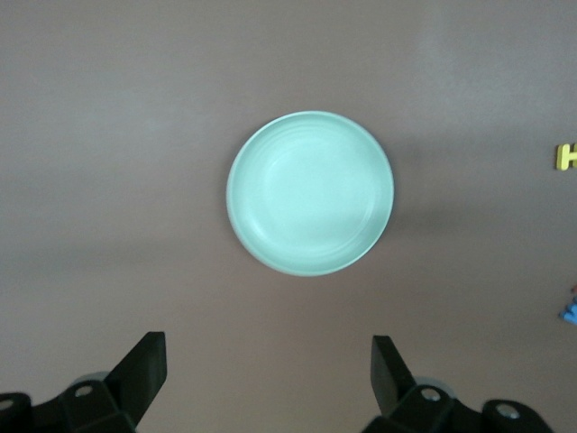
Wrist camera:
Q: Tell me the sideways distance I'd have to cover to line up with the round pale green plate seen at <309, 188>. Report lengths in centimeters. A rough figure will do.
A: 3 right
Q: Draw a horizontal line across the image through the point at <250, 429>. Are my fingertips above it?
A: yes
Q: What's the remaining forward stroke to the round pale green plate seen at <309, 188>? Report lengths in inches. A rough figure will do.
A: 11
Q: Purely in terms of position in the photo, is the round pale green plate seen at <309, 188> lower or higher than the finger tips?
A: higher
